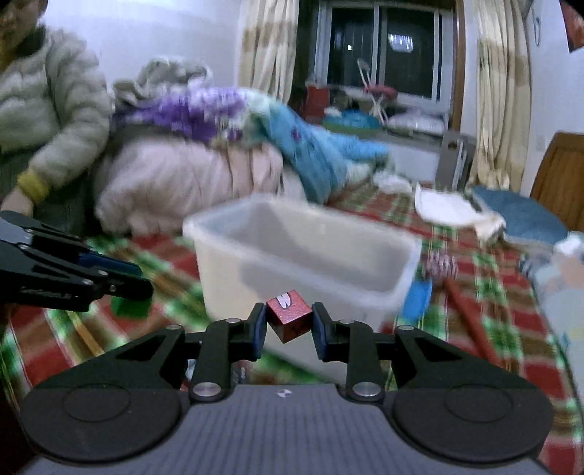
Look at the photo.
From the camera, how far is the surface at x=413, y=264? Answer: About 27.8 centimetres.
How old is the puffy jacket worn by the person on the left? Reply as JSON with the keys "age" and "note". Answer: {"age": null, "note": "The jacket's age can't be told from the photo"}
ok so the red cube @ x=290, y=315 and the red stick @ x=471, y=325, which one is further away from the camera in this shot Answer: The red stick.
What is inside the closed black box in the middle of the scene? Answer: The box is white and open-topped
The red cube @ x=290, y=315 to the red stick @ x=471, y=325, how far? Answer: About 39.4 centimetres.
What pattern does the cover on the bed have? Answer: Plaid
